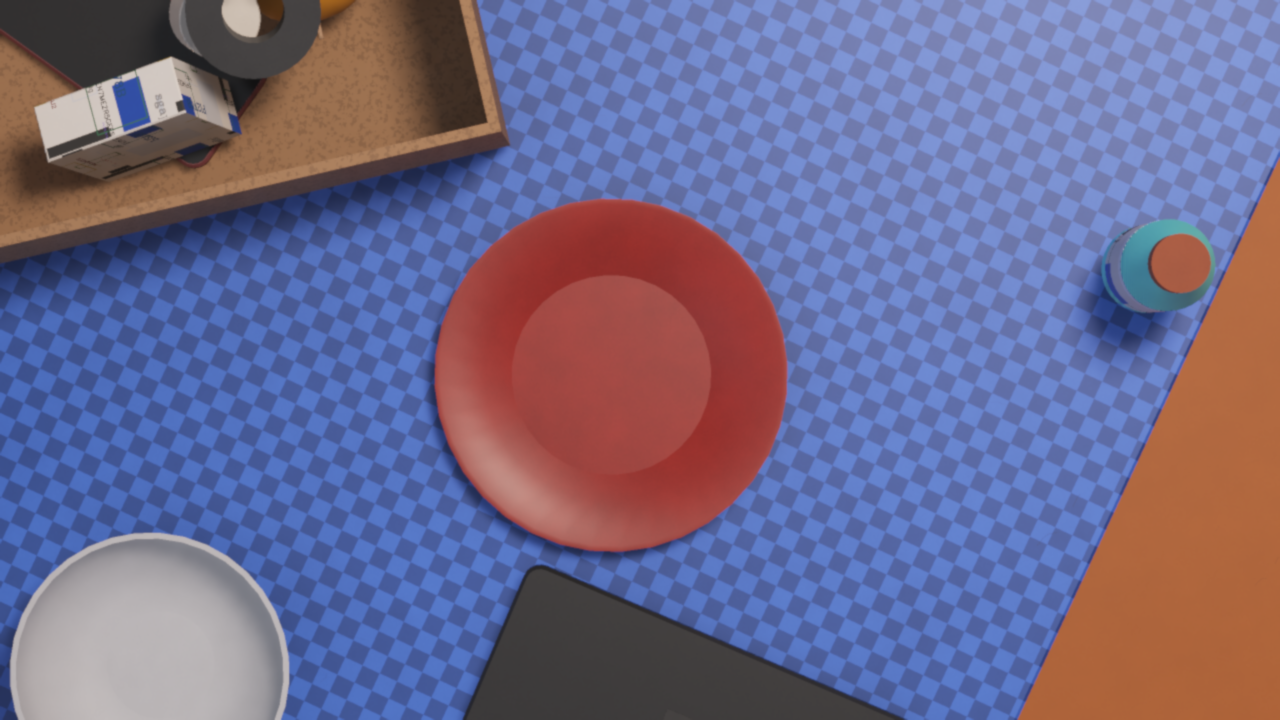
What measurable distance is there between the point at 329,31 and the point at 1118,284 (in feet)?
1.456

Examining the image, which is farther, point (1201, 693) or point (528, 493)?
point (1201, 693)

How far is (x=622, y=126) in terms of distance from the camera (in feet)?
5.985

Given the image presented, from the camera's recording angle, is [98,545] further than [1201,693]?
No

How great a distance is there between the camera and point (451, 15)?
182.1cm

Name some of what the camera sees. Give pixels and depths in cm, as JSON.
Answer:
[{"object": "plate", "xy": [611, 375], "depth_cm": 182.0}]

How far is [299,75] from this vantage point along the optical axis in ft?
5.975

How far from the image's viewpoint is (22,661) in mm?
1789

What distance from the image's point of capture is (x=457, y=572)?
1.825m

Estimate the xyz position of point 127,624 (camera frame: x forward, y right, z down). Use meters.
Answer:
(1.821, -0.277, 0.143)

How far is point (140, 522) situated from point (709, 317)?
32.7 centimetres

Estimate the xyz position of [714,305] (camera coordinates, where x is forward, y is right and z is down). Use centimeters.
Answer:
(181.5, 4.0, -2.9)

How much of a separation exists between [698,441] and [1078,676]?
0.827m

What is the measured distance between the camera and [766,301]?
1808mm

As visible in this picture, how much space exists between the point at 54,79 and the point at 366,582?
1.049 ft

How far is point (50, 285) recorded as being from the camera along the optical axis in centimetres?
182.4

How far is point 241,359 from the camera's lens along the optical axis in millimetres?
1824
